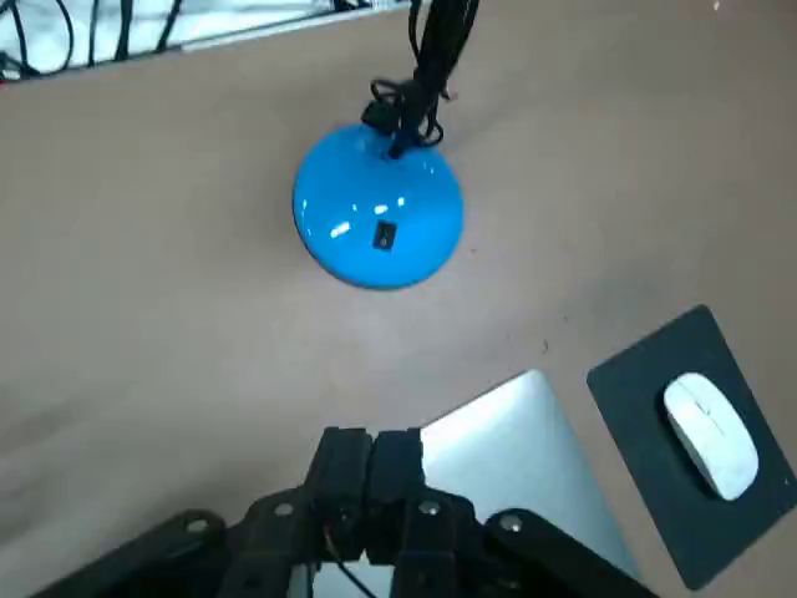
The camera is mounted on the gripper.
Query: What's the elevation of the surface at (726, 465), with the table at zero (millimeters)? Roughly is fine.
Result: The surface at (726, 465) is 22 mm above the table.
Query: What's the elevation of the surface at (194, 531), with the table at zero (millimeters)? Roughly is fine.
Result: Measured up from the table, the surface at (194, 531) is at 255 mm.
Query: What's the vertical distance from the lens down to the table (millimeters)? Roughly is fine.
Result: The camera is 364 mm above the table.
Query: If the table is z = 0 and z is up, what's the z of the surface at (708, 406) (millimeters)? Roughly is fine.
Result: Relative to the table, the height of the surface at (708, 406) is 23 mm.
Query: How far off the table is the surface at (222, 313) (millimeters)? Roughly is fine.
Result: The surface at (222, 313) is 0 mm above the table.
